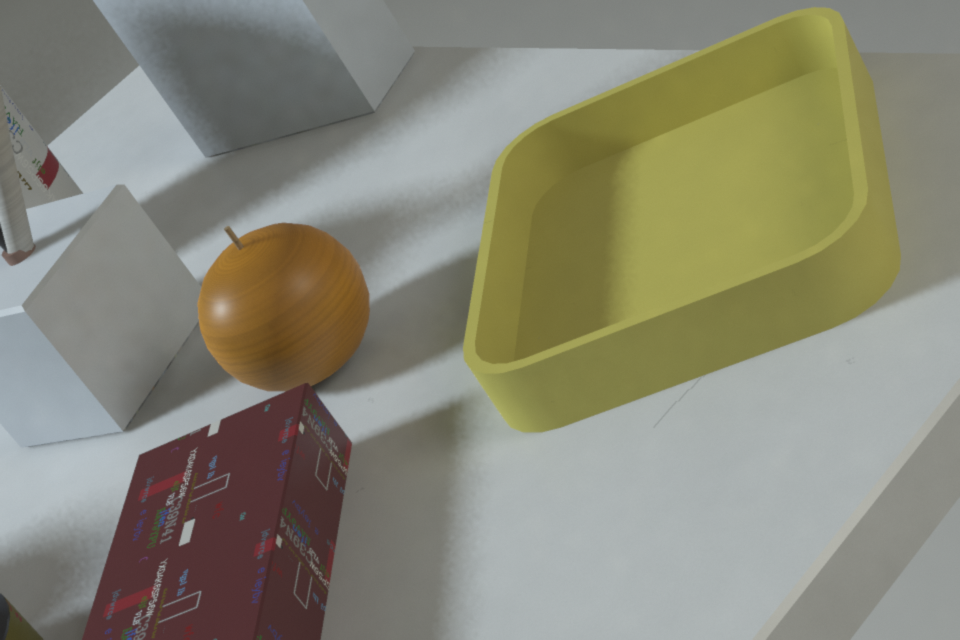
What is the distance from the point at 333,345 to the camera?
0.709 metres

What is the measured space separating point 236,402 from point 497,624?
22.9 centimetres

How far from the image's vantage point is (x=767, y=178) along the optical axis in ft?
2.224

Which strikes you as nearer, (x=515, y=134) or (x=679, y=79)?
(x=679, y=79)

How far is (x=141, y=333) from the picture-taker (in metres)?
0.804

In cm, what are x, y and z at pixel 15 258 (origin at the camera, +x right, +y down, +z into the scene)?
(-19.8, -2.6, 79.2)

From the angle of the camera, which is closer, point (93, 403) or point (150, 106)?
point (93, 403)

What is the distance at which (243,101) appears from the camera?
0.945 m

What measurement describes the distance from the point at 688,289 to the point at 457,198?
17.8cm

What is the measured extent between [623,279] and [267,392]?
0.165m

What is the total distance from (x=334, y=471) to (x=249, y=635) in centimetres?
10.7

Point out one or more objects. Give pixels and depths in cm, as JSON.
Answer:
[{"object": "tray", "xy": [683, 224], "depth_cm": 68.3}]

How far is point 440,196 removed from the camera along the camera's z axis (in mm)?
810

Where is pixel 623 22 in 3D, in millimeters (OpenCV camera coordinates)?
(194, -402, 2510)

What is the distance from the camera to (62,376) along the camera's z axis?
77.6 cm

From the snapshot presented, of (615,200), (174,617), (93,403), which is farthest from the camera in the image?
(93,403)

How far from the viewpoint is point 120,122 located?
3.623 ft

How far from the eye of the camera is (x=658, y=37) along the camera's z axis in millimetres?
2420
